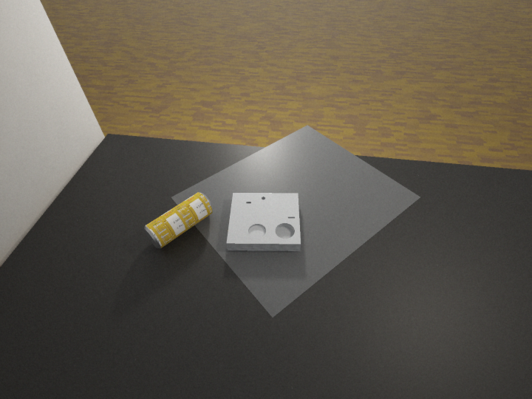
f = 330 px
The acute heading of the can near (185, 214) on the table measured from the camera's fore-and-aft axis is 47°.
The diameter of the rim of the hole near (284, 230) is 3.8 cm.
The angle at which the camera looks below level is 48°.
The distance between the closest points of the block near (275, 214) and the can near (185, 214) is 3.7 cm.
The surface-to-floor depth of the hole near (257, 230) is 0.5 cm.
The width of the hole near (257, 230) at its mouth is 3.5 cm.
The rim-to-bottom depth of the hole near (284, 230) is 1.1 cm.
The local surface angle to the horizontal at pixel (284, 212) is 0°.
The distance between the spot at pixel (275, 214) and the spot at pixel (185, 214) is 18.0 cm.
